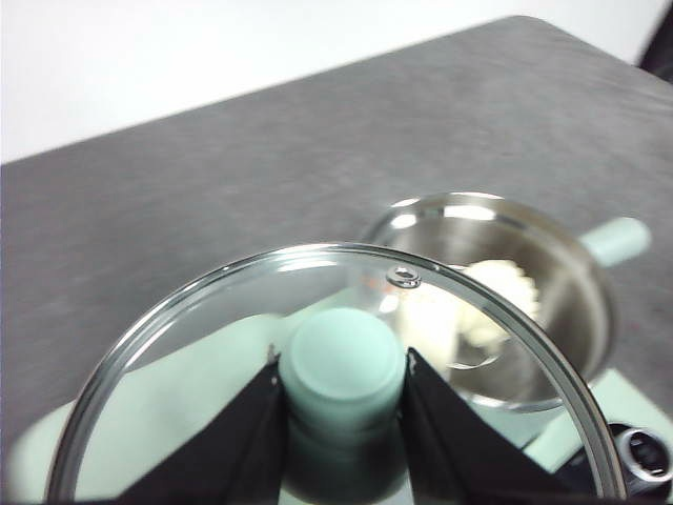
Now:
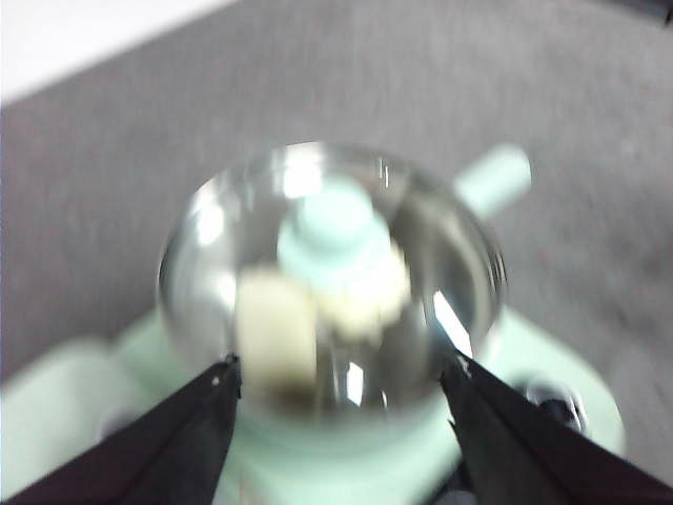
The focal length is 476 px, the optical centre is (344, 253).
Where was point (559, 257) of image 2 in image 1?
[652, 327]
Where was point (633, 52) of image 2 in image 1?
out of view
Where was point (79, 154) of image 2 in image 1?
[248, 161]
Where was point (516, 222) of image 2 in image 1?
[616, 289]
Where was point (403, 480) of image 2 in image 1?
hidden
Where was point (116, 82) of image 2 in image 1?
[281, 108]
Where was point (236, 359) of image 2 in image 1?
on the gripper
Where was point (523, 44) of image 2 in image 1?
[637, 135]
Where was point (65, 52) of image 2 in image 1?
[245, 76]
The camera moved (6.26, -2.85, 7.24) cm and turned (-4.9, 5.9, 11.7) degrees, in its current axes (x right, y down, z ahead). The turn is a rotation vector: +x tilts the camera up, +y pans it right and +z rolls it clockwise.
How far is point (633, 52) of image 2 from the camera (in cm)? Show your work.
Match in image 1: out of view, so can't triangulate
Depth by eye ≈ 59.4 cm
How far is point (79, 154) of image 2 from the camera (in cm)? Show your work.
Match in image 1: (248, 161)
Lens distortion: small
Without the rotation = (248, 161) rotated by (4.9, -5.9, -11.7) degrees = (172, 143)
Shift in x = 172 - 79 = 93 px
Pixels from centre = 172 - 344 = -172 px
Depth = (focal length · move right - pixels from centre · move ahead) / shift = (476 · 6.26 - (-172) · 7.24) / 93 = (2979.76 - (-1245.28)) / 93 = 4225.04 / 93 = 45.4 cm
